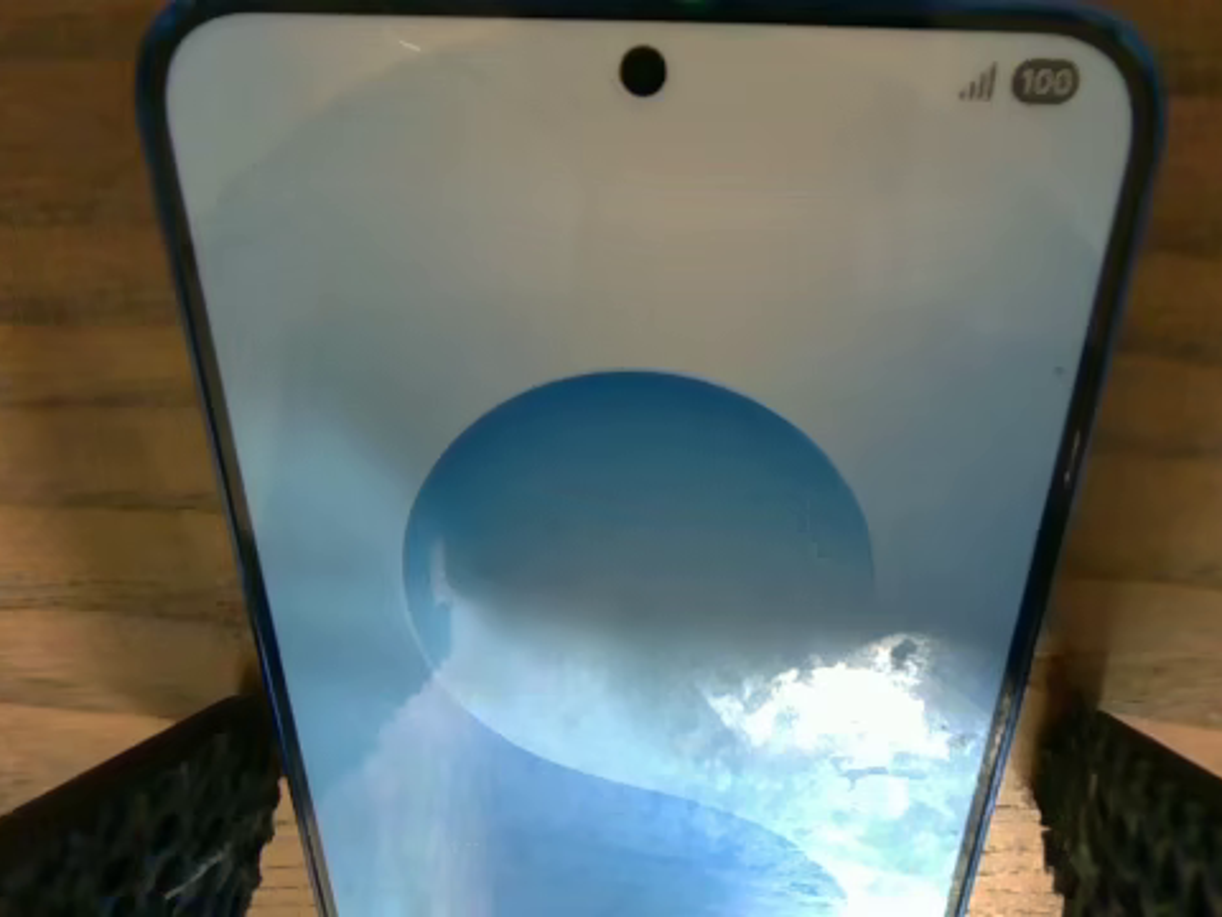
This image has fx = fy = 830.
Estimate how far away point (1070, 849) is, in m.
0.094
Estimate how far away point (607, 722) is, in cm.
8.5
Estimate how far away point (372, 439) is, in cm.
7.1
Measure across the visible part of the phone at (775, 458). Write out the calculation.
True size ≈ 7.7 cm
Edge pixels: (217, 458), (1080, 458)
Size in pixels = 1080 − 217 = 863 px
